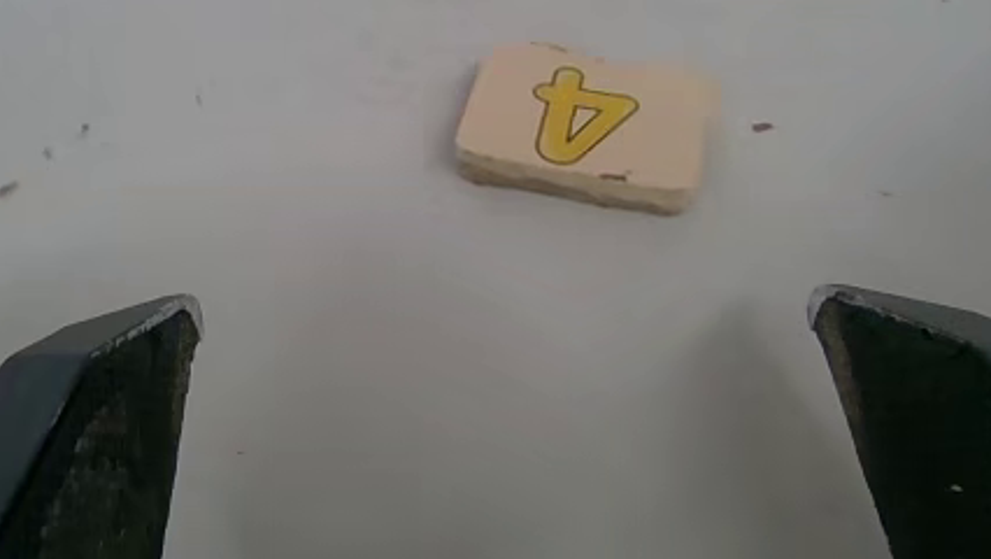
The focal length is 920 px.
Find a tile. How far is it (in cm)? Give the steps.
Pixel: (566, 124)
Edge pixels: (466, 106), (702, 146)
Size in the image = sqrt((702 - 466)^2 + (146 - 106)^2) = 239 px
Actual size ≈ 3.5 cm
Depth = focal length * actual size / size in the image = 920 * 3.5 / 239 = 13.5 cm
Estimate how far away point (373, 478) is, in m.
0.105
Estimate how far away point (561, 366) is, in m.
0.114
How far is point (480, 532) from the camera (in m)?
0.100
